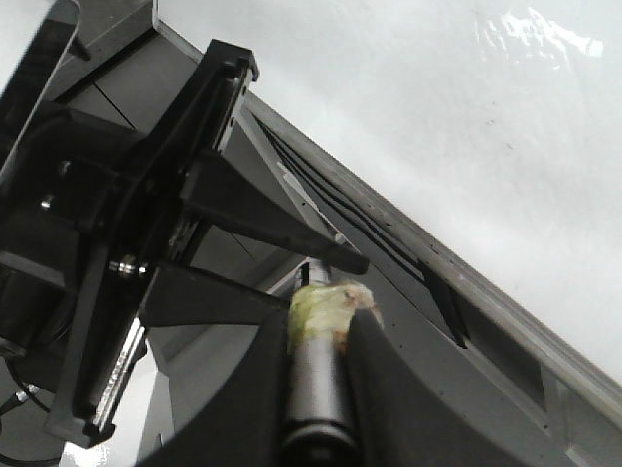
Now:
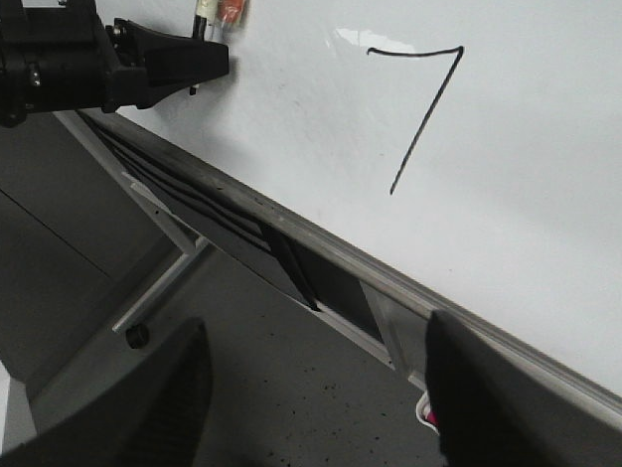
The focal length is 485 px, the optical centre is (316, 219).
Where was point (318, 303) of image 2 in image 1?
[466, 341]
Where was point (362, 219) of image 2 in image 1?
[581, 309]
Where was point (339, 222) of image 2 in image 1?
[544, 303]
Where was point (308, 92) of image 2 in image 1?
[528, 135]
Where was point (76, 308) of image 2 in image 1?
hidden
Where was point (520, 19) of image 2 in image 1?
out of view
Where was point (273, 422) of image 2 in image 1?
hidden
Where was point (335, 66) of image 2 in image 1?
[577, 107]
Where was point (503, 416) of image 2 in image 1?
on the gripper
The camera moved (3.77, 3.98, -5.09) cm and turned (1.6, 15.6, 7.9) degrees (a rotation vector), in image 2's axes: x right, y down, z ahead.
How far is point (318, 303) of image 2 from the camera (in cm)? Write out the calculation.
In image 1: (466, 341)
Lens distortion: small
With the camera's turn undone = (466, 341) rotated by (-1.6, -15.6, -7.9) degrees = (346, 337)
Shift in y = 337 - 303 = 34 px
Pixels from centre = 337 - 219 = 118 px
Depth = (focal length * move down - pixels from centre * move ahead) / shift = (485 * 3.98 - 118 * (-5.09)) / 34 = (1930.3 - (-600.62)) / 34 = 2530.92 / 34 = 74.4 cm
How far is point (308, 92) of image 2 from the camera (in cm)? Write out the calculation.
In image 1: (528, 135)
Lens distortion: small
With the camera's turn undone = (528, 135) rotated by (-1.6, -15.6, -7.9) degrees = (373, 137)
Shift in x = 373 - 308 = 65 px
Pixels from centre = 373 - 316 = 57 px
Depth = (focal length * move right - pixels from centre * move ahead) / shift = (485 * 3.77 - 57 * (-5.09)) / 65 = (1828.45 - (-290.13)) / 65 = 2118.58 / 65 = 32.6 cm
